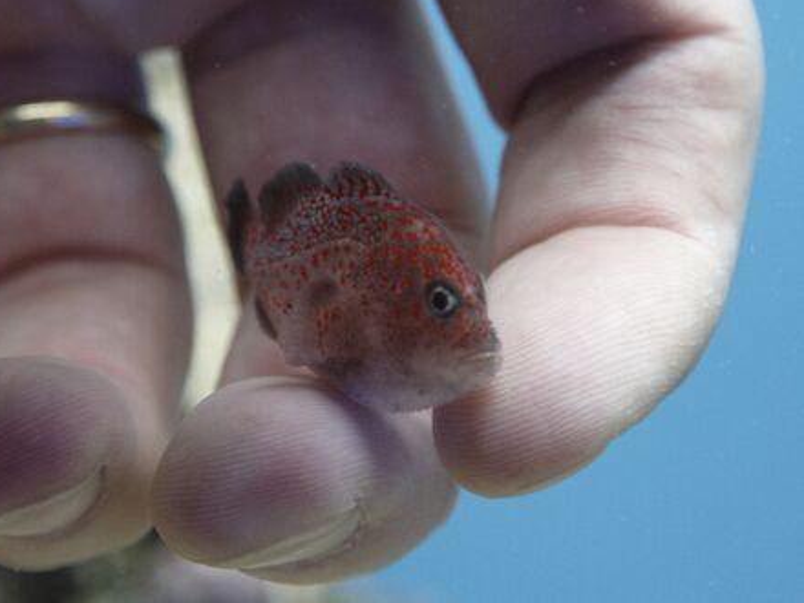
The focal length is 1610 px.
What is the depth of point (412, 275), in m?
0.103
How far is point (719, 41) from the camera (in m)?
0.124
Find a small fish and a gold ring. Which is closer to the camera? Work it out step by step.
Small fish: at (362, 287), depth ≈ 10.5 cm
Gold ring: at (33, 128), depth ≈ 15.4 cm
Compare the depths: 10.5 < 15.4
Answer: small fish
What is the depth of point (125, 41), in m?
0.163
